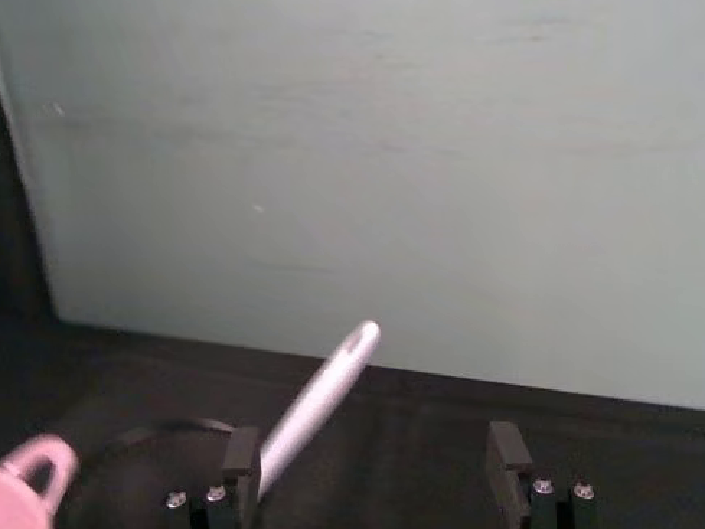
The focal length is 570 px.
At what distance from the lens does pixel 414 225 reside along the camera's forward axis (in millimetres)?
772

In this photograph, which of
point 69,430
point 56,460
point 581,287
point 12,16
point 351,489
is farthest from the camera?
point 12,16

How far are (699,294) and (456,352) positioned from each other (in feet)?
1.045

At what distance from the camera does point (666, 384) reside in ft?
2.546

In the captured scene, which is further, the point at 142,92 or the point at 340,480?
the point at 142,92

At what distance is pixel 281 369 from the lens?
1.653 ft

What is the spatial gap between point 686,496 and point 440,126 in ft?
1.571

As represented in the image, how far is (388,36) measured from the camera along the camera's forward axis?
685 mm

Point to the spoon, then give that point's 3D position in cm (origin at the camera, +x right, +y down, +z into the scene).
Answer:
(322, 398), at (-1.1, 5.0, 21.6)

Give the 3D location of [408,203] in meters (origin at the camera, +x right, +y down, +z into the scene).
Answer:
(0.075, -0.082, 0.763)

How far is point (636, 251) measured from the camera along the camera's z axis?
714 millimetres

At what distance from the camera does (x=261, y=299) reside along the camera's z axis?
2.891 feet

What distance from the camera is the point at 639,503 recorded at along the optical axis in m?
0.371

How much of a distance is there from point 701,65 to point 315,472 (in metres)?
0.587

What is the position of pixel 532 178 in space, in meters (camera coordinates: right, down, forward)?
(0.225, -0.109, 0.710)

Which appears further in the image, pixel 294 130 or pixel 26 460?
pixel 294 130

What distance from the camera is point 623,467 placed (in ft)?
1.303

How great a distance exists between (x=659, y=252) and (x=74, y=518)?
2.269 ft
